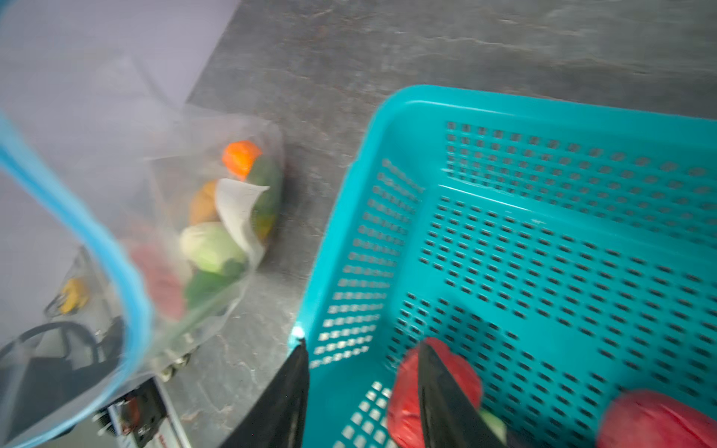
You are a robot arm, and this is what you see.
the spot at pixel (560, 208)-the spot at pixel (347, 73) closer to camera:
the spot at pixel (560, 208)
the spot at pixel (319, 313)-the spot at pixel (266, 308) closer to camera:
the spot at pixel (319, 313)
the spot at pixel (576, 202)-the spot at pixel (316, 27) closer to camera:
the spot at pixel (576, 202)
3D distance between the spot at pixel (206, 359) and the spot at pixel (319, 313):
28.8 cm
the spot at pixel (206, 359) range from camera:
36.1 cm
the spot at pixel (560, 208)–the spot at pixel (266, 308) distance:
34.0 cm
